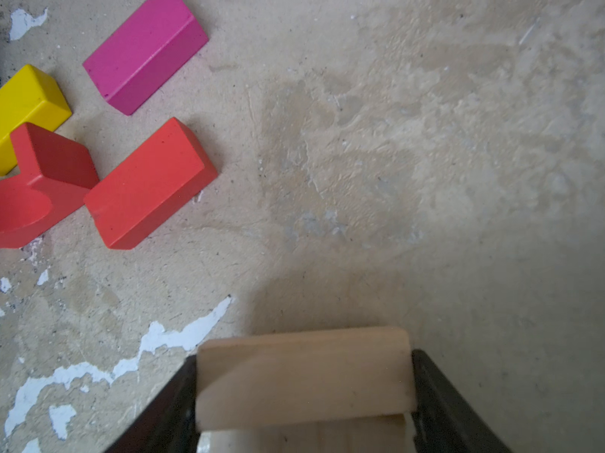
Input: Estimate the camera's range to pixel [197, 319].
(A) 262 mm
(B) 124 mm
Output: (B) 124 mm
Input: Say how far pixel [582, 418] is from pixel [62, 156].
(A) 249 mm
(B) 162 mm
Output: (A) 249 mm
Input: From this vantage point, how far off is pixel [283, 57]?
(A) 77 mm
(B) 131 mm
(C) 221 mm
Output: (B) 131 mm
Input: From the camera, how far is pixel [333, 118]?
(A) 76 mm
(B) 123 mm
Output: (B) 123 mm
